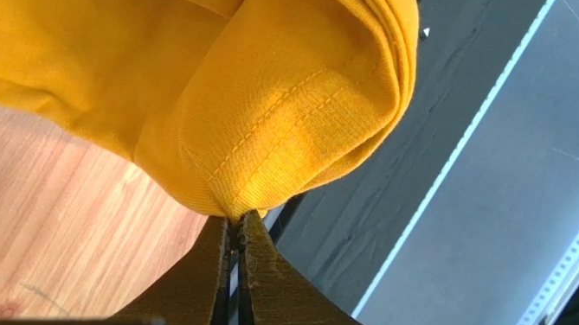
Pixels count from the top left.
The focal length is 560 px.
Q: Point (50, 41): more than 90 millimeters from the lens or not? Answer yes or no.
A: yes
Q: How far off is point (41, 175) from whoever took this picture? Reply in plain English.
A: Point (41, 175) has a depth from the camera of 235 millimeters.
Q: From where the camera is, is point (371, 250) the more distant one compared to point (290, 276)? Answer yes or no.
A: yes
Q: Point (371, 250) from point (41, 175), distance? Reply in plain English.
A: The distance from point (371, 250) to point (41, 175) is 254 millimeters.
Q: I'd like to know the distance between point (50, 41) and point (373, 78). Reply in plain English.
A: The direct distance between point (50, 41) and point (373, 78) works out to 136 millimeters.
